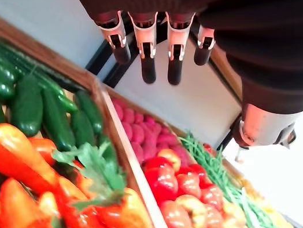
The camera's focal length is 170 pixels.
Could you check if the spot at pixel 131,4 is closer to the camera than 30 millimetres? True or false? False.
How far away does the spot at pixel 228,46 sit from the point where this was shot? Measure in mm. 81
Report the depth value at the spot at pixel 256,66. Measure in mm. 87
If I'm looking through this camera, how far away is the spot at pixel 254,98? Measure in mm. 122
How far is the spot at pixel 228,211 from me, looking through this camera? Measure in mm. 370
